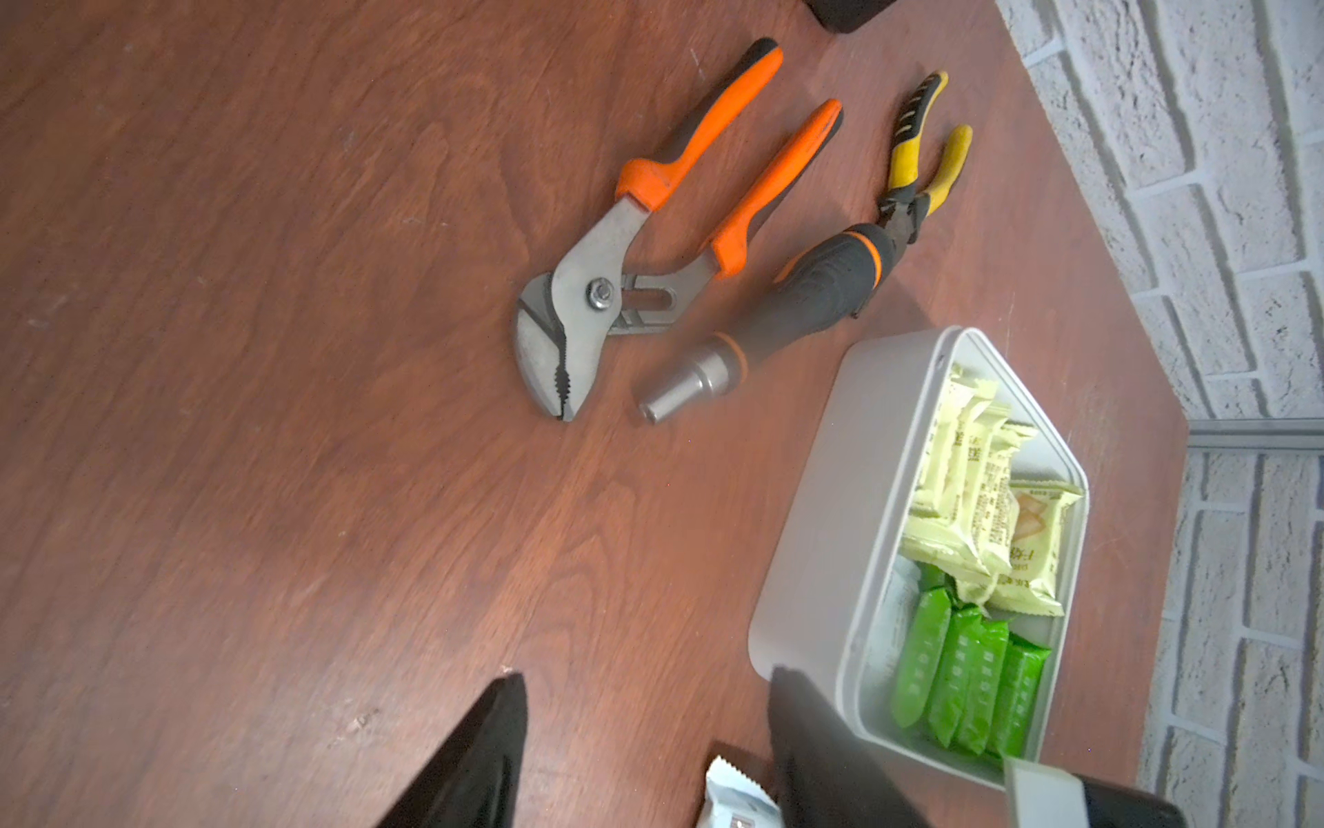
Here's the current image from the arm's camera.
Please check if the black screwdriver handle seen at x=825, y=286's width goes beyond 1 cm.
Yes.
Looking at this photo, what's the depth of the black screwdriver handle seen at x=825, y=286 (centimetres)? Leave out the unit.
20.8
